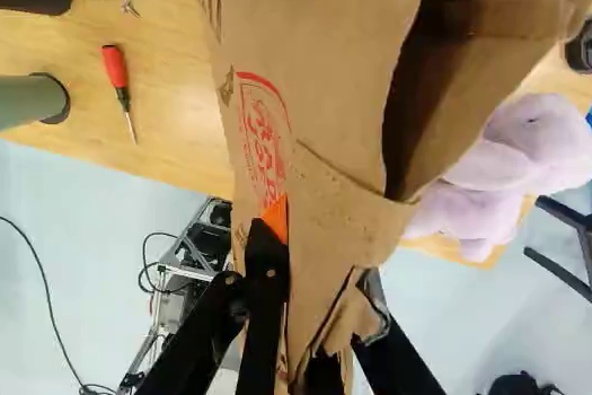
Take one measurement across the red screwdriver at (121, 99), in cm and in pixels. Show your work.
True span ≈ 16.4 cm
Opposite edges: (110, 45), (131, 140)
Apparent span = √((131 − 110)² + (140 − 45)²) = 97 px
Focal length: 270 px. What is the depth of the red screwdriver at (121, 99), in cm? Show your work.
Distance from the camera = focal length × true span / apparent span = 270 × 16.4 / 97 = 45.6 cm
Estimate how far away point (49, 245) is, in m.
1.433
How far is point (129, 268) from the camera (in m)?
1.474
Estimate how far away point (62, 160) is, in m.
1.277
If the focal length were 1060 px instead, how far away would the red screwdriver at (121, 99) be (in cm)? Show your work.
Distance from the camera = focal length × true span / apparent span = 1060 × 16.4 / 97 = 179.2 cm
